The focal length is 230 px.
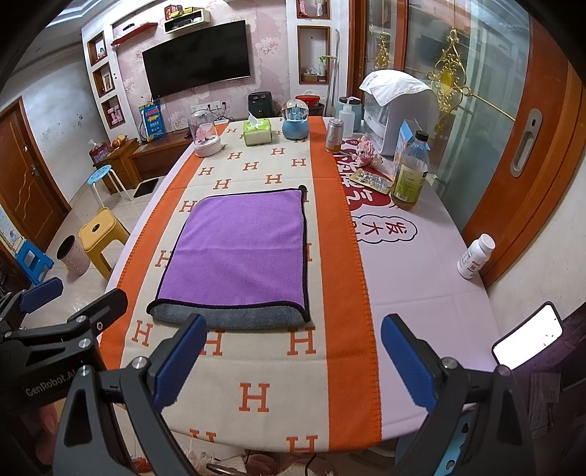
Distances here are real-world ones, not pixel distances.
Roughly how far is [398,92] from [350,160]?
0.277 meters

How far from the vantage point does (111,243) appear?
1.480m

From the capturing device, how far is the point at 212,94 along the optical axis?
69.04 inches

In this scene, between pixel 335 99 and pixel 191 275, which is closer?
pixel 191 275

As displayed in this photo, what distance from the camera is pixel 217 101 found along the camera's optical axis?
5.993 ft

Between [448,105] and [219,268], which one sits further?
[448,105]

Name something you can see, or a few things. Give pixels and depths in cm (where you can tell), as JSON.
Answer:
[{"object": "white pill bottle", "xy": [476, 256], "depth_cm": 33.5}, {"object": "phone", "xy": [527, 336]}]

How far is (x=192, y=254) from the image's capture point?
438 millimetres

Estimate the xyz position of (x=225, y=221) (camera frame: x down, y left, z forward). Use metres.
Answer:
(-0.069, 0.156, 0.493)

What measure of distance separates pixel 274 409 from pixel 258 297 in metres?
0.189

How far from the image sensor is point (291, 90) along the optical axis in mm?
1721

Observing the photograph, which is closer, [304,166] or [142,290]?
[142,290]

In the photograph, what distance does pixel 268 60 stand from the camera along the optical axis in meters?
1.520

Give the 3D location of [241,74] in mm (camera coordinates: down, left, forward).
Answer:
(-1664, 498, 1585)

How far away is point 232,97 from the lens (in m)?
1.810

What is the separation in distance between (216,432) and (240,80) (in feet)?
8.015

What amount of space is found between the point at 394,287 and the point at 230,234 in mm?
346

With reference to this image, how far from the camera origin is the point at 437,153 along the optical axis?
64.1 centimetres
